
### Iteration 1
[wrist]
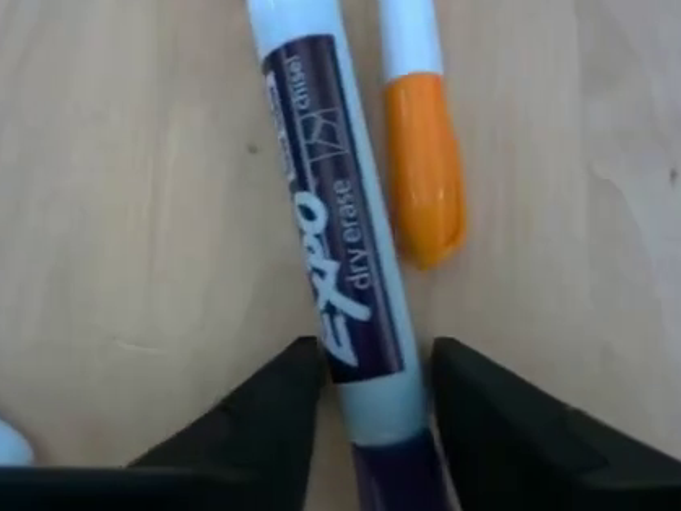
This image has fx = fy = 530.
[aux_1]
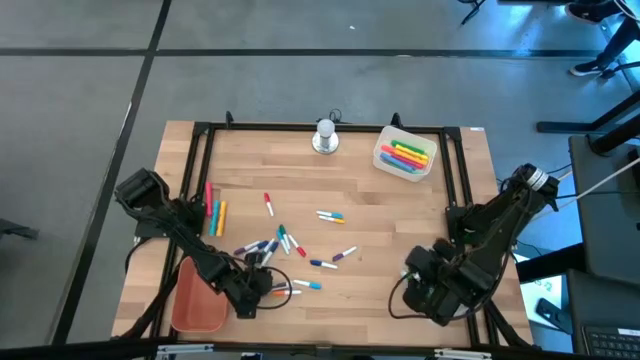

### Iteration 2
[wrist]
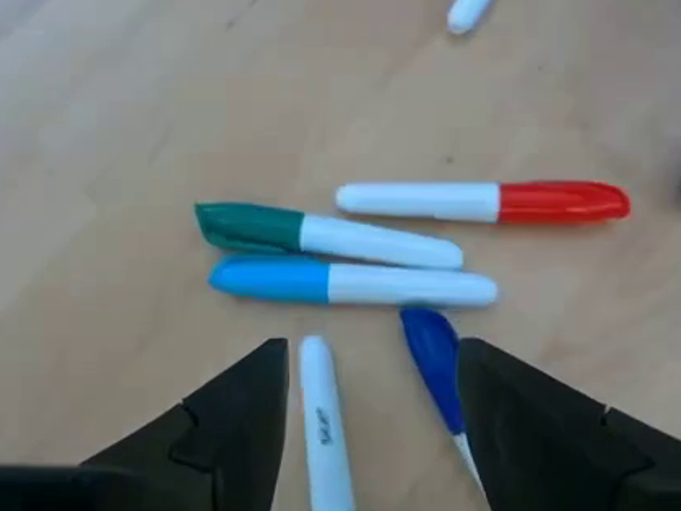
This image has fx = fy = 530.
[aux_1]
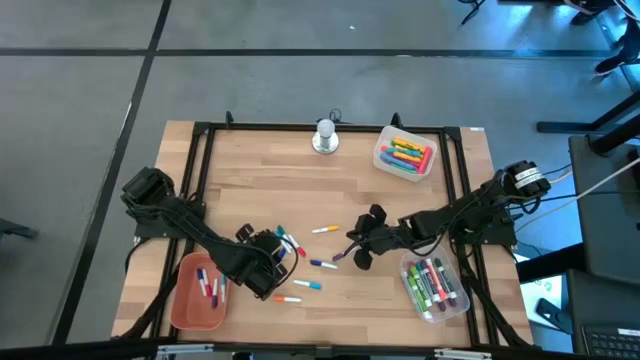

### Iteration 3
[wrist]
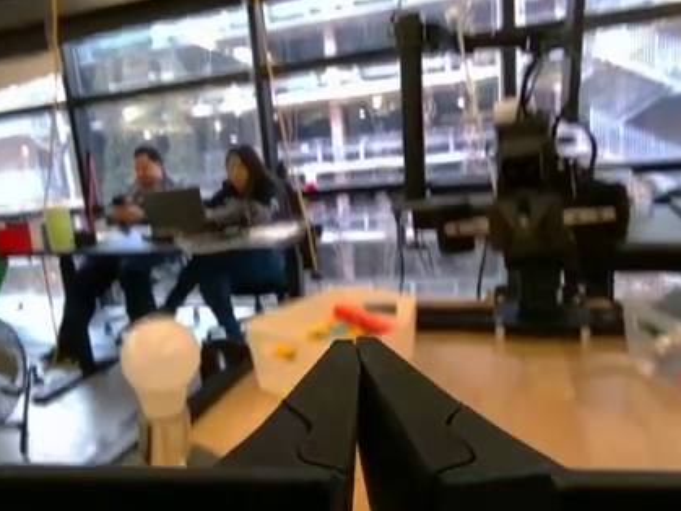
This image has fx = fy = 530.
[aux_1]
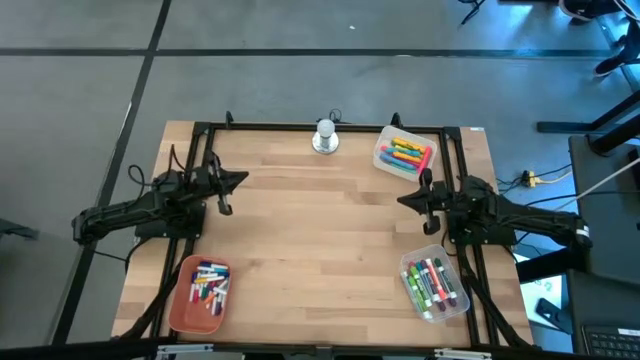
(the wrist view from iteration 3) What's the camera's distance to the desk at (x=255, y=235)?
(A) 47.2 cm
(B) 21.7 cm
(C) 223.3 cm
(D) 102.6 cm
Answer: (C)
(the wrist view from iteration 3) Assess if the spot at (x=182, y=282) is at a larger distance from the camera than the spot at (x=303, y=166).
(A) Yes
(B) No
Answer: (B)
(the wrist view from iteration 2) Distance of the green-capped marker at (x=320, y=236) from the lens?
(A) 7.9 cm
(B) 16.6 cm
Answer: (B)
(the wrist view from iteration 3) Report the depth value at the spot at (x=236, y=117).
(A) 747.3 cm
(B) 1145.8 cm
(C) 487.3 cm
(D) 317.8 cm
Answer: (D)
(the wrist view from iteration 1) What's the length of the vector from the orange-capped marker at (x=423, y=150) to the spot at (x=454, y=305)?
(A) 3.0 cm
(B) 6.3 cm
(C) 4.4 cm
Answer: (A)
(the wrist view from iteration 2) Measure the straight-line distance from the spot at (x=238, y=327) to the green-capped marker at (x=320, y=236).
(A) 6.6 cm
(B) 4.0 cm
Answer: (B)
